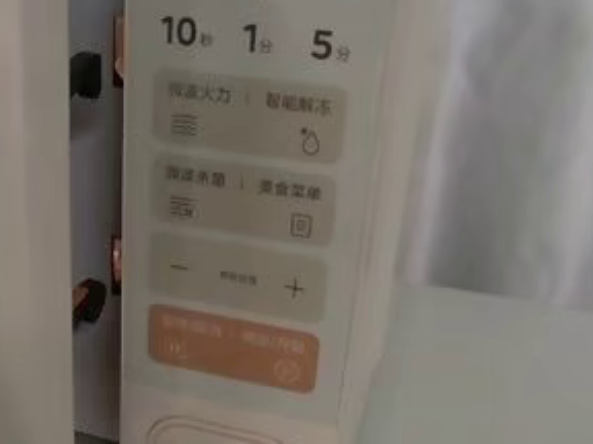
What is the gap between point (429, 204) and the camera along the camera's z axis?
0.615m

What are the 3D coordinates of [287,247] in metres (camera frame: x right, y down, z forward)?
(-0.003, 0.008, 0.253)

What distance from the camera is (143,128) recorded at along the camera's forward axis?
24.9 centimetres

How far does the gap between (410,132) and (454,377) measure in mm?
187

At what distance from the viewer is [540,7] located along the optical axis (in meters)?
0.557

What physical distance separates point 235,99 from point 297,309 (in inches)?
2.72

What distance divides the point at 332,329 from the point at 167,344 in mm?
58

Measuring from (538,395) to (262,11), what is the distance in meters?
0.282

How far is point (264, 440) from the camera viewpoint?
27.9 centimetres

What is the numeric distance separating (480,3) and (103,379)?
1.276 feet

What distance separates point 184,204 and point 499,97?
377 millimetres

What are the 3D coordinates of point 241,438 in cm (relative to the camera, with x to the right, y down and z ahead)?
(-1.9, 7.6, 28.1)

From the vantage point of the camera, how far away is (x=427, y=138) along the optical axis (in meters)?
0.599

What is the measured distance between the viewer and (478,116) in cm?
58.8

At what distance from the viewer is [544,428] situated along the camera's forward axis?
40.2 cm

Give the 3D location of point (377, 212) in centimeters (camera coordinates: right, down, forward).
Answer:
(2.4, -0.2, 24.9)

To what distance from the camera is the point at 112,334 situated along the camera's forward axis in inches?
11.21

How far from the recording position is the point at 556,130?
58.1cm
